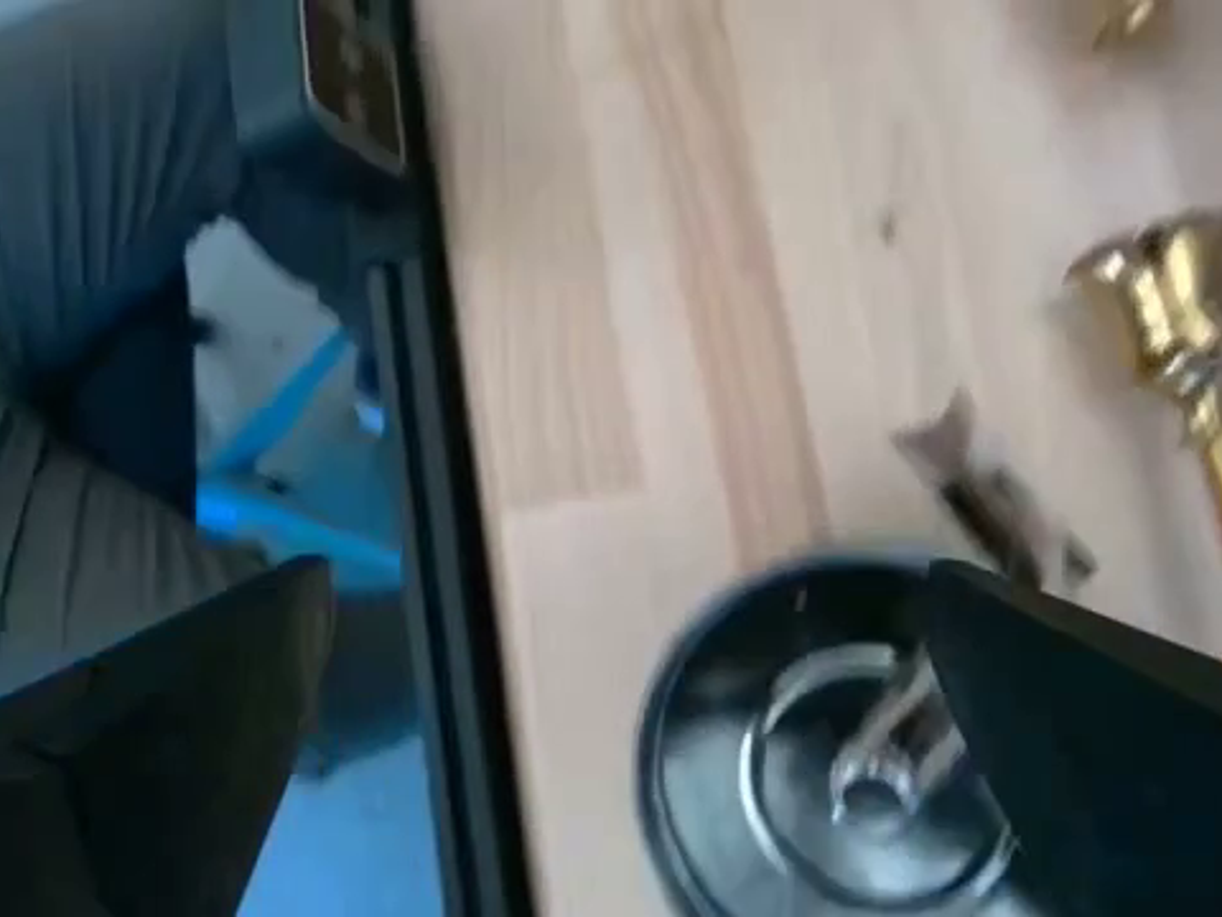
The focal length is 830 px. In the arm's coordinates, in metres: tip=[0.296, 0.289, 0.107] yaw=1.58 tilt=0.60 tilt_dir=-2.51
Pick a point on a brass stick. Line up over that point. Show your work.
Brass stick: at (1200, 411)
Going straight down, the gripper lands at: (756, 575)
Gap right in the picture ≈ 0.092 m
Gap up in the picture ≈ 0.034 m
Picture right, in the arm's axes = (cos(yaw), sin(yaw)) = (cos(1.58), sin(1.58)) = (-0.009, 1.000)
Picture up, in the arm's axes = (-sin(yaw), cos(yaw)) = (-1.000, -0.009)
Move = gap right · picture right + gap up · picture up = 0.092 · (-0.009, 1.000) + 0.034 · (-1.000, -0.009) = (-0.035, 0.092) m
New position = tip + move = (0.296, 0.289) + (-0.035, 0.092) = (0.261, 0.381) m
Length of the move = √((-0.035)² + 0.092²) = 0.098 m
Lined up before the move (within 0.02 m)? 0.098 ≥ 0.02, so no
